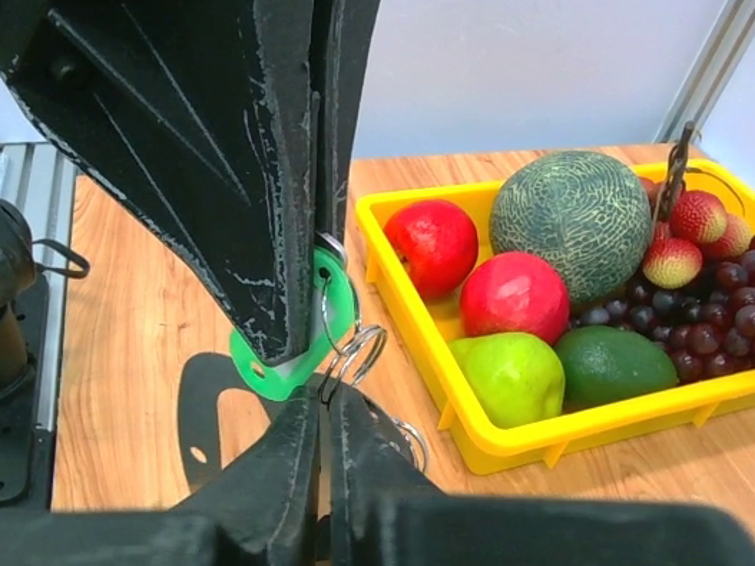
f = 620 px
Assuming the melon stays put, should the green key tag be carried down or up in the picture to reach it?
Answer: Up
So to get the melon to the green key tag, are we moving it closer to the camera or farther from the camera?
Answer: Closer
Imagine someone sliding the green key tag over to the melon. Right or left, in the image?
Answer: Right
